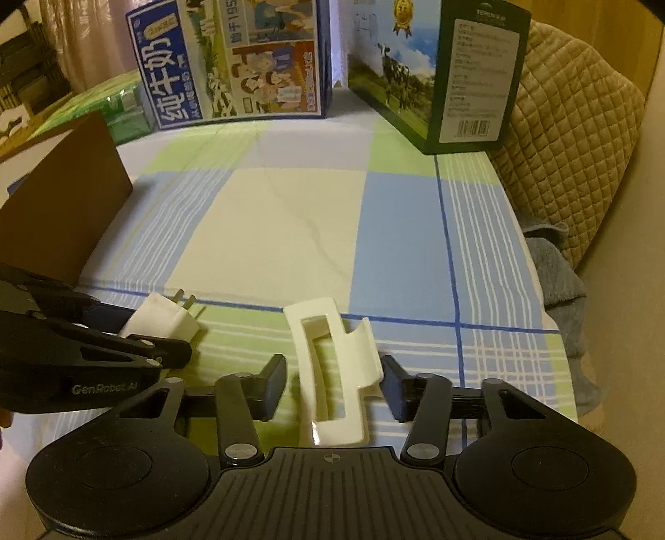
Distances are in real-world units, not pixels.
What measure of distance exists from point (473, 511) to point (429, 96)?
34.6 cm

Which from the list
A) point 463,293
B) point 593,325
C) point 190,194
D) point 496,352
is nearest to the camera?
point 496,352

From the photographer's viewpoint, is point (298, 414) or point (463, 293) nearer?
point (298, 414)

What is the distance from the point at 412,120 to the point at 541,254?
0.328 meters

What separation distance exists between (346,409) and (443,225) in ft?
0.628

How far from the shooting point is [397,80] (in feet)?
1.045

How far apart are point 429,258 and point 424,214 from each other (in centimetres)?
5.4

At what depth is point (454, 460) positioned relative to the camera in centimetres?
5.4

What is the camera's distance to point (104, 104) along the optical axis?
336mm

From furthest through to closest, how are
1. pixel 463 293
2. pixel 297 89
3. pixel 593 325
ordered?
pixel 593 325, pixel 297 89, pixel 463 293

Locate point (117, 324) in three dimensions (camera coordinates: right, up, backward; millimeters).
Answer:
(-150, -26, -177)

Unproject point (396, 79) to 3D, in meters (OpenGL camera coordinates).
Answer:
(0.079, 0.259, -0.319)

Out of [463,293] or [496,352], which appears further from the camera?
[463,293]

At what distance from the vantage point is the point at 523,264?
233 mm

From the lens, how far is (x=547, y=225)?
1.618ft

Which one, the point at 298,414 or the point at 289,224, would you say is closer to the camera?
the point at 298,414

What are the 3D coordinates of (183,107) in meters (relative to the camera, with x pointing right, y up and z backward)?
(-0.230, 0.277, -0.381)

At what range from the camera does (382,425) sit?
0.165 metres

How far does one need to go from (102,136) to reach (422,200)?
1.135 ft

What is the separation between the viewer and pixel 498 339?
19.5 centimetres

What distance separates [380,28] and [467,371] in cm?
40.5

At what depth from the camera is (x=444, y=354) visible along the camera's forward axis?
7.52 inches

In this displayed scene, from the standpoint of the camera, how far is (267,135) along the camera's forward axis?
37.1 centimetres
